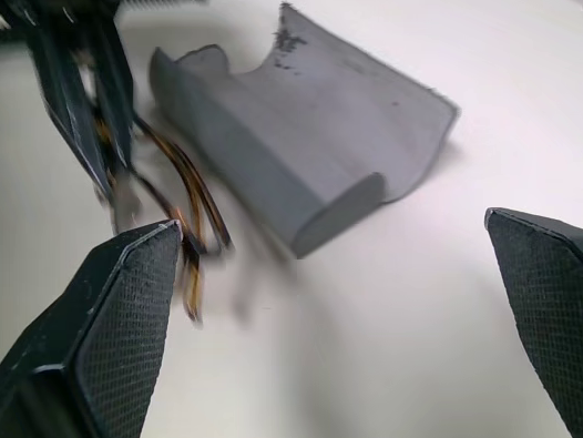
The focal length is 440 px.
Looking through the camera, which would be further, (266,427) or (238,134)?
(238,134)

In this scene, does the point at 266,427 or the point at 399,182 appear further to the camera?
the point at 399,182

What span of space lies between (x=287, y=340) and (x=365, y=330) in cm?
3.2

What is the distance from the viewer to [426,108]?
0.777 feet

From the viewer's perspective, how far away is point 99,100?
0.545 feet

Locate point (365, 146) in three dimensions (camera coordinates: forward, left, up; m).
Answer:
(0.255, -0.043, 0.042)

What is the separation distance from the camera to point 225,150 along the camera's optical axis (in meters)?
0.221

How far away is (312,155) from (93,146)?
126 millimetres

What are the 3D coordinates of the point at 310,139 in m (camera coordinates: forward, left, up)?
(0.261, -0.012, 0.048)

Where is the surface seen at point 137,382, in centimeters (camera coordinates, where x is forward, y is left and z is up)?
(7.4, 2.6, -2.7)

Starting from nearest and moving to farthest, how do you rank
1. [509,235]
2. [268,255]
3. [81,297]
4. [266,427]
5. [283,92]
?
[81,297] → [509,235] → [266,427] → [268,255] → [283,92]

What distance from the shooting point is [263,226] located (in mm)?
216

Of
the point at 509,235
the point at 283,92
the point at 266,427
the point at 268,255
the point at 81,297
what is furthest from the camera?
the point at 283,92

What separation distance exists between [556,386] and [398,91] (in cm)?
20.0

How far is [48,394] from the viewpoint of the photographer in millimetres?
56

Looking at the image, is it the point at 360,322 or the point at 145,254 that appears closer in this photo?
the point at 145,254

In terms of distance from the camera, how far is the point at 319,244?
8.19 inches

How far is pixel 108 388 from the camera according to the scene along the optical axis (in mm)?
64

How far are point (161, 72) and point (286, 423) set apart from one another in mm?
197

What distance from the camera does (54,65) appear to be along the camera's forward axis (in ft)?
0.526

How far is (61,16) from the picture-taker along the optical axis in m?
0.169

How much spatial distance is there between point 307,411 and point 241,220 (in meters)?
0.096

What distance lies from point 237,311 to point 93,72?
112 millimetres
